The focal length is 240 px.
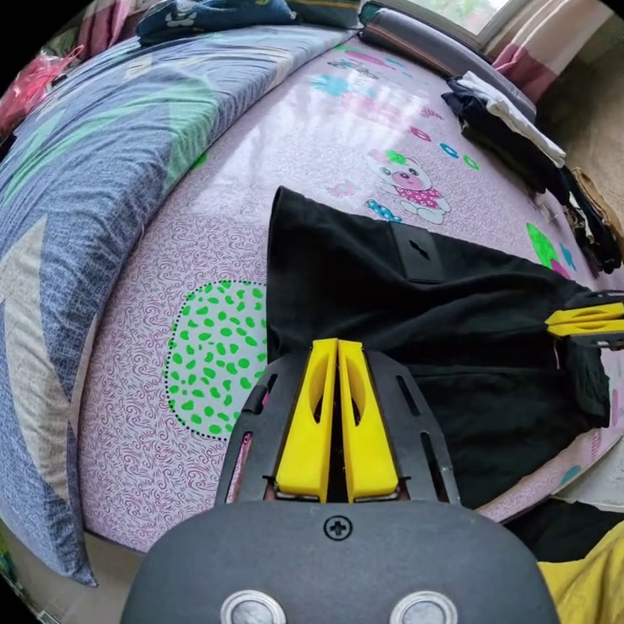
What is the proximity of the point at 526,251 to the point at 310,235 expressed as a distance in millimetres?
415

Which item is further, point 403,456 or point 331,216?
point 331,216

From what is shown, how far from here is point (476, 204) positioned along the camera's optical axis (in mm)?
322

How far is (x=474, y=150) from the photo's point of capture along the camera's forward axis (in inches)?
16.36

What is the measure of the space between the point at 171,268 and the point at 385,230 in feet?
0.665

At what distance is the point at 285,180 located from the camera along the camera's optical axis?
0.246m

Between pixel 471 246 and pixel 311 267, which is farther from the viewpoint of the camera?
pixel 471 246

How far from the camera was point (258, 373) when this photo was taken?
17.3cm

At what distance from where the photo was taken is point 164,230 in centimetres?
19.8

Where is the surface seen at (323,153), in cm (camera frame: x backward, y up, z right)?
(-27.6, 20.4, 0.8)

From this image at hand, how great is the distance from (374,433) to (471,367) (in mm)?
186

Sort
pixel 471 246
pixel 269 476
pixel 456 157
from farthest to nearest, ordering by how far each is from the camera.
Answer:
pixel 456 157 > pixel 471 246 > pixel 269 476

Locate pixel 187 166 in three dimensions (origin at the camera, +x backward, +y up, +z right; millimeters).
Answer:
(-212, 153, -132)

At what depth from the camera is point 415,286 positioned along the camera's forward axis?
209 mm

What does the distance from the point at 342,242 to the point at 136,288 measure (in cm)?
17.8

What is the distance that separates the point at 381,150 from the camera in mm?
309

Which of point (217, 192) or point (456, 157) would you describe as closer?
point (217, 192)

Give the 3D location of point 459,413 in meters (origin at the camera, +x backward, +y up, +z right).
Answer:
(-0.175, -0.089, 0.132)

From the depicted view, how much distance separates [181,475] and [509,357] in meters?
0.353

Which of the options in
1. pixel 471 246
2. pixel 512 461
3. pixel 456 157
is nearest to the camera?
pixel 512 461

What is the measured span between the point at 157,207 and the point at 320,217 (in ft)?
0.499

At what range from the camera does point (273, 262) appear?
7.76 inches

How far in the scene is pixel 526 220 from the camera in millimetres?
371
